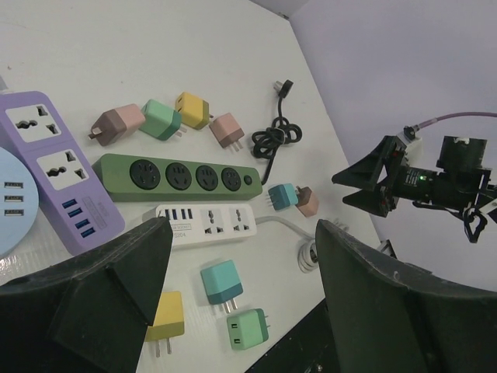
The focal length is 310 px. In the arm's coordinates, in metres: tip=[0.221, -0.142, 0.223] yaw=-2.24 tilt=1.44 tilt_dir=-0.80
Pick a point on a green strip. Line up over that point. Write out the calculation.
Green strip: pixel (177, 175)
Where the gripper would land: (84, 282)
Offset right in the image: about 0.064 m
Offset up in the image: about 0.135 m
Image right, in the arm's axes = (cos(yaw), sin(yaw)) = (cos(-2.24), sin(-2.24)) = (-0.620, -0.784)
Image up, in the arm's axes = (-sin(yaw), cos(yaw)) = (0.784, -0.620)
Move = offset right * image right + offset up * image up = 0.064 * (-0.620, -0.784) + 0.135 * (0.784, -0.620) = (0.066, -0.134) m
Goal = tip + move = (0.221, -0.142) + (0.066, -0.134) = (0.287, -0.276) m
Length of the move = sqrt(0.066^2 + (-0.134)^2) = 0.149 m
Lined up before moving (within 0.02 m)? 0.149 >= 0.02, so no
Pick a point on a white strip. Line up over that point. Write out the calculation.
White strip: pixel (206, 223)
Where the gripper would land: (84, 282)
Offset right in the image: about 0.113 m
Offset up in the image: about 0.086 m
Image right, in the arm's axes = (cos(yaw), sin(yaw)) = (cos(-2.24), sin(-2.24)) = (-0.620, -0.784)
Image up, in the arm's axes = (-sin(yaw), cos(yaw)) = (0.784, -0.620)
Move = offset right * image right + offset up * image up = 0.113 * (-0.620, -0.784) + 0.086 * (0.784, -0.620) = (-0.003, -0.142) m
Goal = tip + move = (0.221, -0.142) + (-0.003, -0.142) = (0.218, -0.284) m
Length of the move = sqrt((-0.003)^2 + (-0.142)^2) = 0.142 m
Lined up before moving (within 0.02 m)? 0.142 >= 0.02, so no
